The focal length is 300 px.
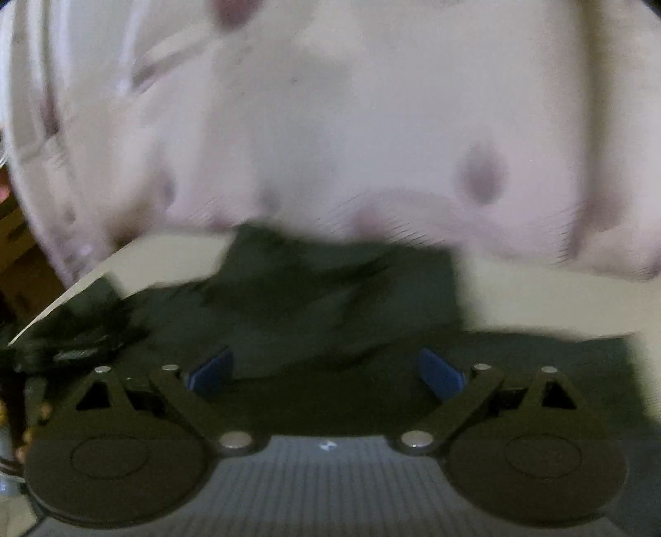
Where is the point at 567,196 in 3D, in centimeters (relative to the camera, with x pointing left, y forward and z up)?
(-25.8, 24.9, 9.0)

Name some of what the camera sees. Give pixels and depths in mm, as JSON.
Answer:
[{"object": "jacket", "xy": [330, 281], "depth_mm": 274}]

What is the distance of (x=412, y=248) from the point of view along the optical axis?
287 mm

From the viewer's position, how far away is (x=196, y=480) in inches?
1.73

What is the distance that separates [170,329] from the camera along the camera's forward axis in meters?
0.24

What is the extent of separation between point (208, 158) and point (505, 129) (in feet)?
1.29

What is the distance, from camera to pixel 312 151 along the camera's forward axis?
330 mm

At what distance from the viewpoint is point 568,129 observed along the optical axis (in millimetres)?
208

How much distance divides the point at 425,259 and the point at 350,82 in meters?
0.19

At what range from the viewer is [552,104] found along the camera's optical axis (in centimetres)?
20.2

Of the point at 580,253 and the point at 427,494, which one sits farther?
the point at 580,253

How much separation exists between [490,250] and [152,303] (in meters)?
0.39

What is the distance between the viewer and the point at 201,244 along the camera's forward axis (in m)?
0.48

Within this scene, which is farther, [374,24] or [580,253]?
[580,253]

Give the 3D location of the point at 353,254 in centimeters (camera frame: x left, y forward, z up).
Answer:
(-2.5, 30.1, 2.6)

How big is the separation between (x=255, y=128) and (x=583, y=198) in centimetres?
38.5

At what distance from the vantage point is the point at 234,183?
1.368ft
